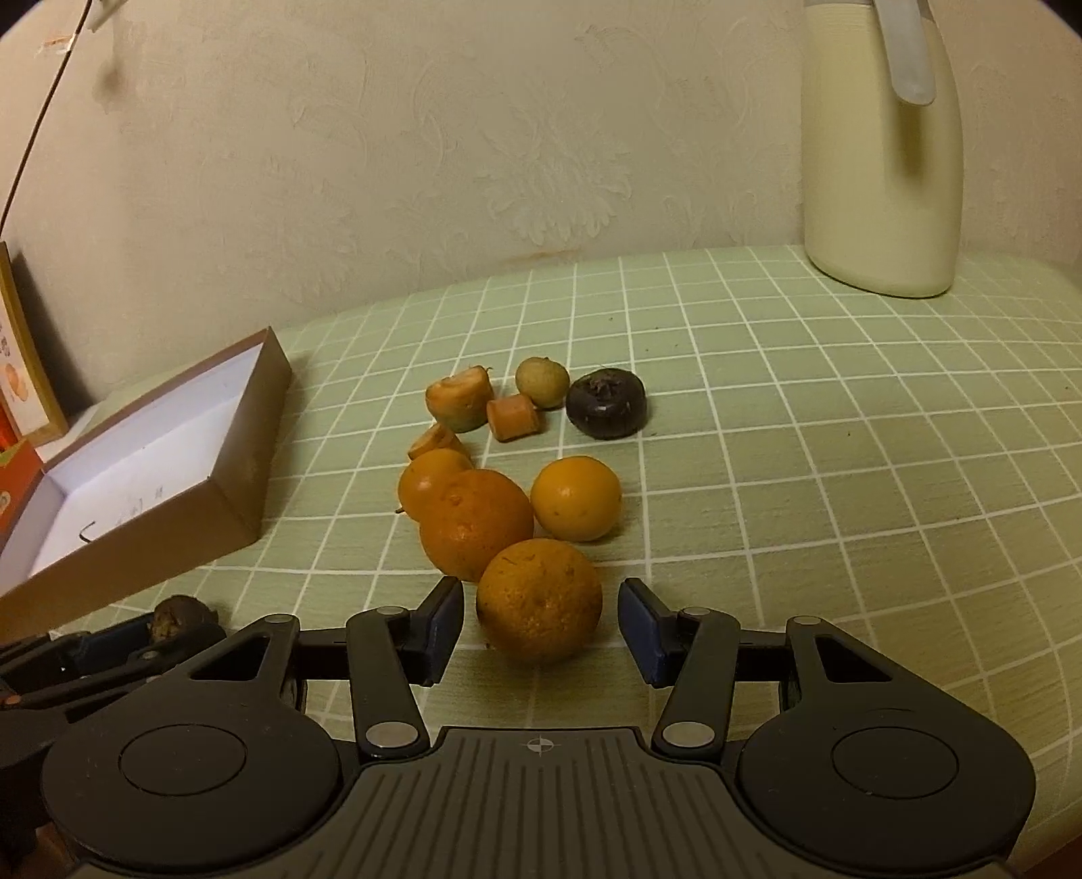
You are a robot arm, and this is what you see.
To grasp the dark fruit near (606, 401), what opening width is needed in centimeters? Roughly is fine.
Approx. 4 cm.

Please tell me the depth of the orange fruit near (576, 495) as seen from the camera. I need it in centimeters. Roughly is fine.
Approx. 18 cm.

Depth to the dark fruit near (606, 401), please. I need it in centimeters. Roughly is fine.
Approx. 23 cm.

